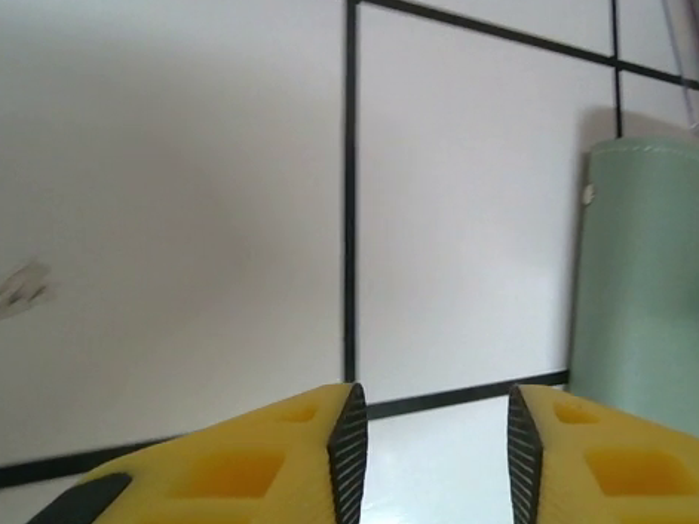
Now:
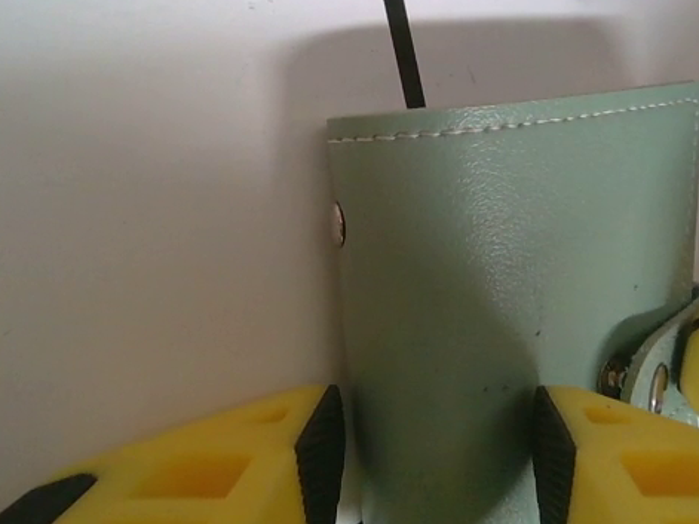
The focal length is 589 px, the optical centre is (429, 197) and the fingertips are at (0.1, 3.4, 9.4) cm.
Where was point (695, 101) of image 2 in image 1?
out of view
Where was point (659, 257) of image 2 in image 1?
out of view
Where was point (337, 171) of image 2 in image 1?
[594, 167]
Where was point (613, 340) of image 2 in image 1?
out of view
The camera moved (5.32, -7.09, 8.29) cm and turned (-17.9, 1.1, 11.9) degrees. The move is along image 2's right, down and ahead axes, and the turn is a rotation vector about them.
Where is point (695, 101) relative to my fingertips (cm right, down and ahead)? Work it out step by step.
Match in image 1: out of view, so can't triangulate
Depth by eye ≈ 10.8 cm
Right of the camera = (x - centre x) × depth / focal length = (695 - 429) × 10.8 / 589 = 4.9 cm
Down from the camera = (y - centre y) × depth / focal length = (101 - 197) × 10.8 / 589 = -1.8 cm
Offset = (right, down, depth) - fingertips = (4.9, -1.8, 10.8) - (0.1, 3.4, 9.4) = (4.8, -5.2, 1.4) cm
Is that point where the fingertips would close? no
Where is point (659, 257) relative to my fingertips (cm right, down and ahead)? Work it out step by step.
Match in image 1: out of view, so can't triangulate
Depth by eye ≈ 10.8 cm
Right of the camera = (x - centre x) × depth / focal length = (659 - 429) × 10.8 / 589 = 4.2 cm
Down from the camera = (y - centre y) × depth / focal length = (257 - 197) × 10.8 / 589 = 1.1 cm
Offset = (right, down, depth) - fingertips = (4.2, 1.1, 10.8) - (0.1, 3.4, 9.4) = (4.1, -2.3, 1.4) cm
Is that point where the fingertips would close? no
